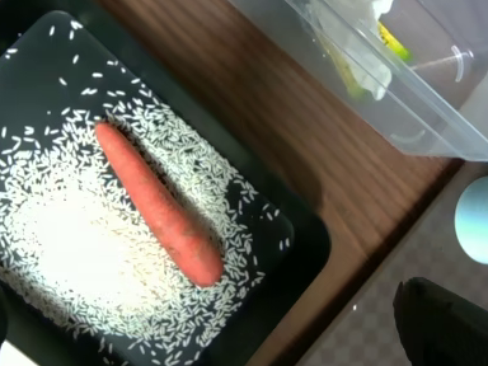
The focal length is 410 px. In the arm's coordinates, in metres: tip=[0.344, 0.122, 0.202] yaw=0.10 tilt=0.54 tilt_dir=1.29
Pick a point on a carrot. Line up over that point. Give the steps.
Carrot: at (181, 235)
Going straight down, the gripper lands at: (139, 216)
Gap right in the picture ≈ 0.027 m
Gap up in the picture ≈ -0.012 m
Picture right, in the arm's axes = (cos(yaw), sin(yaw)) = (cos(0.10), sin(0.10)) = (0.995, 0.100)
Picture up, in the arm's axes = (-sin(yaw), cos(yaw)) = (-0.100, 0.995)
Move = gap right × picture right + gap up × picture up = 0.027 × (0.995, 0.100) + (-0.012) × (-0.100, 0.995) = (0.028, -0.009) m
New position = tip + move = (0.344, 0.122) + (0.028, -0.009) = (0.372, 0.113) m
Length of the move = √(0.028² + (-0.009)²) = 0.029 m
Lined up before the move (within 0.02 m)? 0.029 ≥ 0.02, so no
